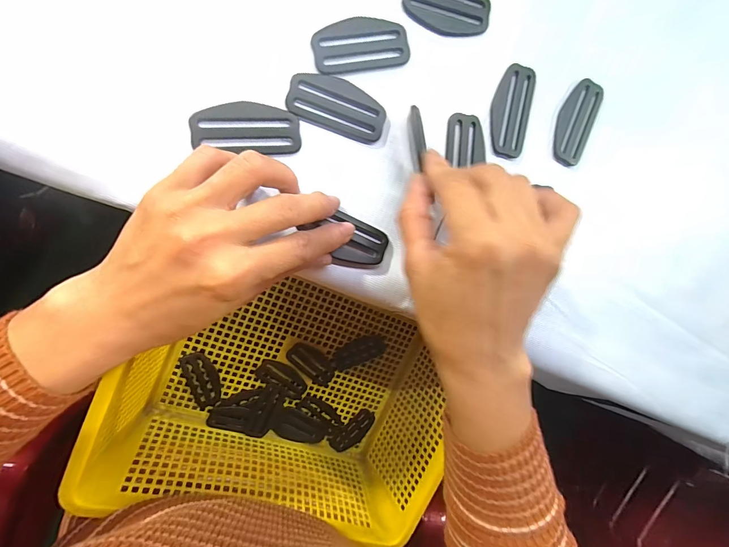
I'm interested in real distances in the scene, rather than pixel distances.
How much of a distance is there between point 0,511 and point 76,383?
0.270 m

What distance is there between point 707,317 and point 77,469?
1.734 ft

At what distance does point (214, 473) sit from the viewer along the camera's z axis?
0.322 m

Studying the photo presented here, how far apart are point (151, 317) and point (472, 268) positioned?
0.498 feet

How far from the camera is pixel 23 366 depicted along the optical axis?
167mm

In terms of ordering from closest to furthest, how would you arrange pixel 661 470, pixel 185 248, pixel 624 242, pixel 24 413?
1. pixel 185 248
2. pixel 24 413
3. pixel 624 242
4. pixel 661 470

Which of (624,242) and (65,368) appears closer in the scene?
(65,368)

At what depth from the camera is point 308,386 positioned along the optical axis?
1.317 ft

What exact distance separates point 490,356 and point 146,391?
0.326 meters

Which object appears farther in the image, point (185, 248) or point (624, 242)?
point (624, 242)

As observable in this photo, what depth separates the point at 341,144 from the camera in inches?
8.70

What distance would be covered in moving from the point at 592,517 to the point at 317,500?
2.573 ft

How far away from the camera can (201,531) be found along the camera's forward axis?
206 millimetres

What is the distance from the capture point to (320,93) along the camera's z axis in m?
0.212

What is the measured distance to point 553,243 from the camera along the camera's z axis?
0.183m

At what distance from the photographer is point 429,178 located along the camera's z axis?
196 millimetres

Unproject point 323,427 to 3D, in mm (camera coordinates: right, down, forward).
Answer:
(-48, 179, 415)

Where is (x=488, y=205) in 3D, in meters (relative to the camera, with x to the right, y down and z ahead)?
(0.060, -0.033, 0.173)

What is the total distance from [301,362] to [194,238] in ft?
0.870

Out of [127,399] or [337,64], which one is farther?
[127,399]

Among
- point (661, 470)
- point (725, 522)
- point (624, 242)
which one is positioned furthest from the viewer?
point (725, 522)

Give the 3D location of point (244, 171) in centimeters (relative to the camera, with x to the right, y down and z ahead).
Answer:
(-5.5, -4.6, 16.3)

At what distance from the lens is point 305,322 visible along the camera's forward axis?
382 millimetres
